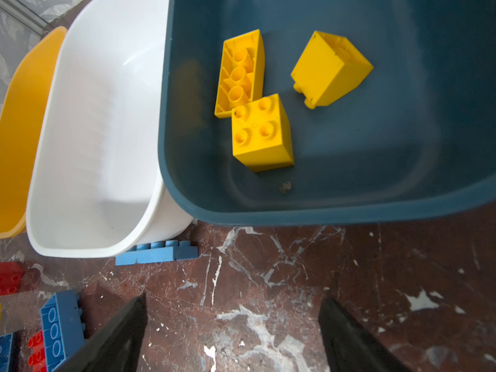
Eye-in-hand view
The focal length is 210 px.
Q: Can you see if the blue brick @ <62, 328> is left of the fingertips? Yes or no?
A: Yes
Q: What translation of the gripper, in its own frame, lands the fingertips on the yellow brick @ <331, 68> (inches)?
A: It's 2.5in right, 3.6in up and 3.2in forward.
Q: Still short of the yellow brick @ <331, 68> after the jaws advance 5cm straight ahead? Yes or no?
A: Yes
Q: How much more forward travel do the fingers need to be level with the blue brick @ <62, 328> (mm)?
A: The blue brick @ <62, 328>: 67mm.
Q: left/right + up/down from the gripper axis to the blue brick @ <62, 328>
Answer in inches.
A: It's 6.5in left and 4.9in down.
